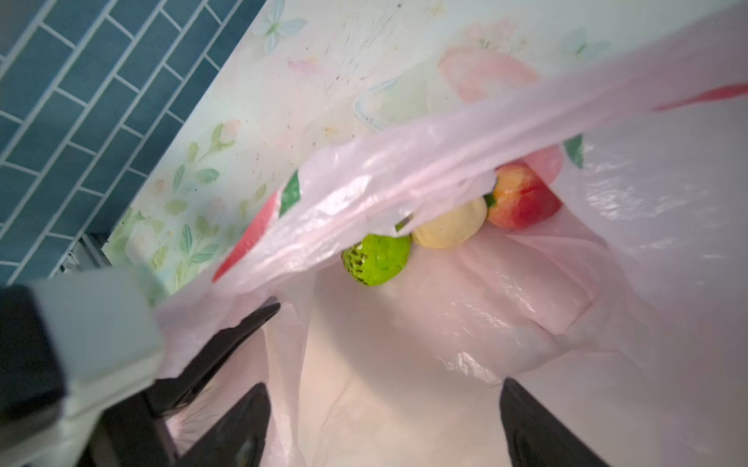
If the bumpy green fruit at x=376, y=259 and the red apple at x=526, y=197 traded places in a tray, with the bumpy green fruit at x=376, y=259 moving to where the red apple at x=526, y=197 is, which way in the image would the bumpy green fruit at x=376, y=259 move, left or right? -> right
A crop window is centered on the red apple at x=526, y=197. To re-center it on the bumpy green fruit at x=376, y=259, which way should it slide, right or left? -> left
